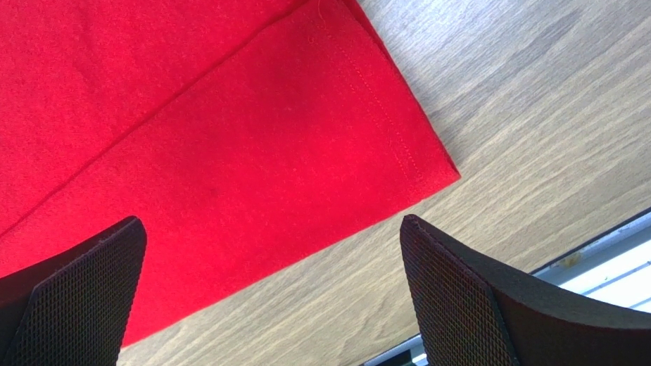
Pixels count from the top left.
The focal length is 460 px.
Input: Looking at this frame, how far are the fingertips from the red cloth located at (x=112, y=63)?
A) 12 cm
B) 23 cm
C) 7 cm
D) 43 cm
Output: A
